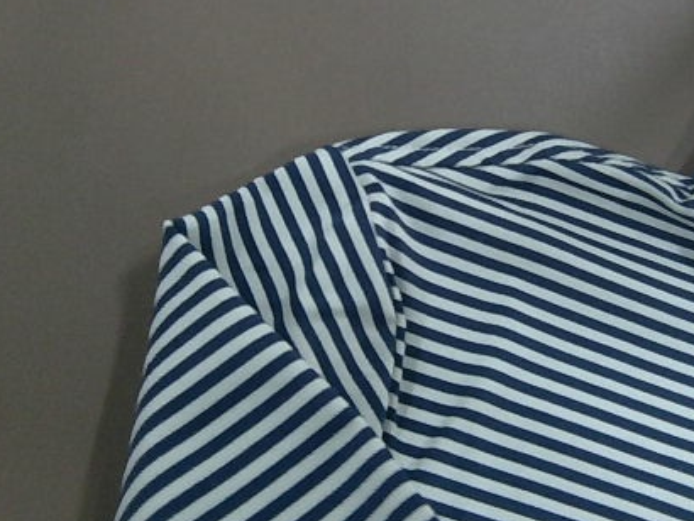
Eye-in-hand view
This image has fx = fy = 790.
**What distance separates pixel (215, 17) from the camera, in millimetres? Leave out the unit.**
235

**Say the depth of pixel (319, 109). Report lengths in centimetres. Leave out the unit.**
23

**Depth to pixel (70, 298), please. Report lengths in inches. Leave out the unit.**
8

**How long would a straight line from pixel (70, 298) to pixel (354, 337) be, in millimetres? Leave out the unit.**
72

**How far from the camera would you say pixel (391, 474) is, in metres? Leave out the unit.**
0.18

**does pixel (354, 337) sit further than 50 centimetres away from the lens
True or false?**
false

